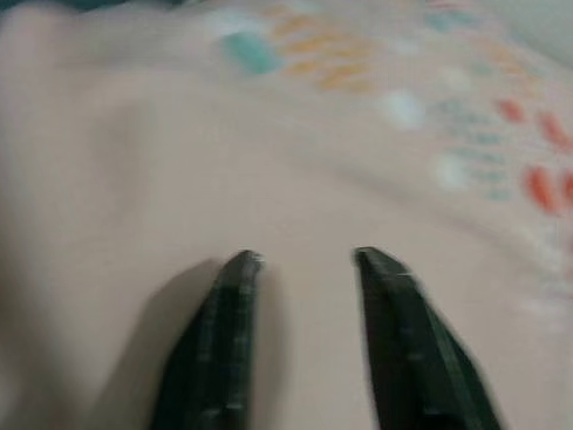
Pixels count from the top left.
Where along the depth axis is the spot at pixel 288,327, counting from the camera?
A. 24.6 centimeters
B. 51.1 centimeters
C. 5.7 centimeters
D. 11.9 centimeters
D.

Where along the depth axis is the spot at pixel 492,192, counting from the camera?
A. 15.2 centimeters
B. 55.4 centimeters
C. 23.4 centimeters
D. 36.0 centimeters
C.

Where along the depth axis is the spot at pixel 152,175, counting from the camera?
A. 24.4 centimeters
B. 12.3 centimeters
B.

Where along the depth axis is the spot at pixel 425,301, counting from the camera?
A. 9.0 centimeters
B. 20.2 centimeters
C. 13.5 centimeters
D. 6.0 centimeters
A.

Where along the depth axis is the spot at pixel 333,47, counting from the camera?
A. 14.5 centimeters
B. 22.7 centimeters
C. 9.2 centimeters
D. 5.9 centimeters
B.

Where along the depth axis is the spot at pixel 171,252, counting from the camera?
A. 47.9 centimeters
B. 11.3 centimeters
C. 98.4 centimeters
D. 23.3 centimeters
B.

